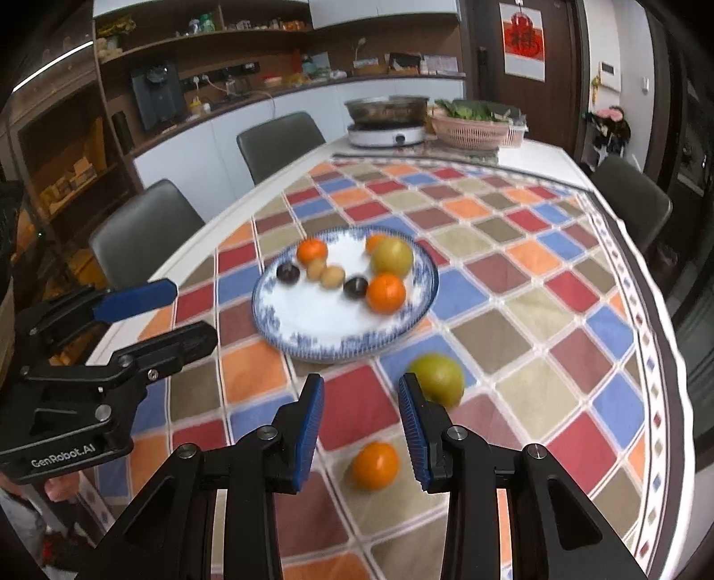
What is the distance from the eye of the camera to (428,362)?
0.195 m

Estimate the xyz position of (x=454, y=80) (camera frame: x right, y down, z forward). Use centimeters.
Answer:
(60.1, -147.0, 124.8)

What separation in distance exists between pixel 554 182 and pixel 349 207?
1.673 feet

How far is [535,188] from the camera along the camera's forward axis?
473mm

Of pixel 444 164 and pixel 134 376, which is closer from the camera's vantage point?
pixel 134 376

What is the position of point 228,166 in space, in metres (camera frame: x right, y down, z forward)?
(-0.591, -0.629, 1.010)

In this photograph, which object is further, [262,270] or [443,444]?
[262,270]

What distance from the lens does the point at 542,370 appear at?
0.216m

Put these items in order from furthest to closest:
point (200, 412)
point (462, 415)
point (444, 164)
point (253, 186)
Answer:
point (253, 186) > point (444, 164) > point (200, 412) > point (462, 415)

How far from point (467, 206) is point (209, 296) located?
17.06 inches

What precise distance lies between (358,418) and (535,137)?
2449 millimetres

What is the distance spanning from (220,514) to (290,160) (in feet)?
3.292

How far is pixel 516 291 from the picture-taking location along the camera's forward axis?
0.286m

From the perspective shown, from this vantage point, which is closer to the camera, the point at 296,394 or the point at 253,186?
the point at 296,394

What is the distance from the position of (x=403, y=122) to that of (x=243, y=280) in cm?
63.9

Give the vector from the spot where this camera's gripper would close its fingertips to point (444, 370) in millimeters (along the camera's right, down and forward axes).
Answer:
(58, 8, 58)

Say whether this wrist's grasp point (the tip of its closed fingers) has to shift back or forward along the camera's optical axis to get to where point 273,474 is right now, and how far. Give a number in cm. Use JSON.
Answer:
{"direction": "back", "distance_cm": 6.7}

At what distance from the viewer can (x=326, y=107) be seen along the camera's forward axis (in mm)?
1483

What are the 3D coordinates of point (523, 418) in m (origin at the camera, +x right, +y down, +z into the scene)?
(0.138, 0.094, 0.191)

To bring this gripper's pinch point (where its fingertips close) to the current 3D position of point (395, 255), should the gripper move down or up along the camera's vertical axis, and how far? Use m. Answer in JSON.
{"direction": "up", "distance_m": 0.092}

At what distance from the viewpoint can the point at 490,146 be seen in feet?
1.919

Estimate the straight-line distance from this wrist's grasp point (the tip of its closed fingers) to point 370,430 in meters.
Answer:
0.100

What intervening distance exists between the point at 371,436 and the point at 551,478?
168mm

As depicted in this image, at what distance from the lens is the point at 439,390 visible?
184 millimetres

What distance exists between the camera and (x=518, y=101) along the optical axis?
142.7cm

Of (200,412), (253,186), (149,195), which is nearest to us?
(200,412)

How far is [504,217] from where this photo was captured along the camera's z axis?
1.293ft
